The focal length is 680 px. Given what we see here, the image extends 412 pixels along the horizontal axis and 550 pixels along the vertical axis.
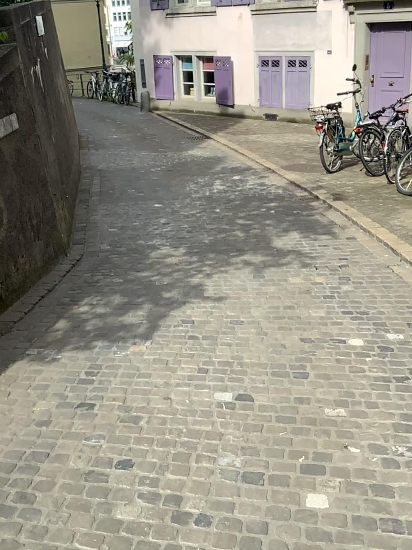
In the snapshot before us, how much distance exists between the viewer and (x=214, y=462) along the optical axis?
2.85 metres

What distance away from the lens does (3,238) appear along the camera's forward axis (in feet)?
15.8

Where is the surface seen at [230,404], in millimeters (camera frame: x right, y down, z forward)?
(119, 636, 3370)

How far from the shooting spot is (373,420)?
3209 mm

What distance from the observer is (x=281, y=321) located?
177 inches

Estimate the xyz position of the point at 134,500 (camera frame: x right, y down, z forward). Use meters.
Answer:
(-0.27, 0.84, 2.58)

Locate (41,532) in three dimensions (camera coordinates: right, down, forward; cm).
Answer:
(-57, 89, 238)

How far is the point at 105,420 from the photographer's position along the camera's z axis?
319 cm

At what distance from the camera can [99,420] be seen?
319 centimetres

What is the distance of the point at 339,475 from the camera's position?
277 cm

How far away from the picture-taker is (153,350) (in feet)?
13.2

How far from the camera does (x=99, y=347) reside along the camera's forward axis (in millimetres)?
4075
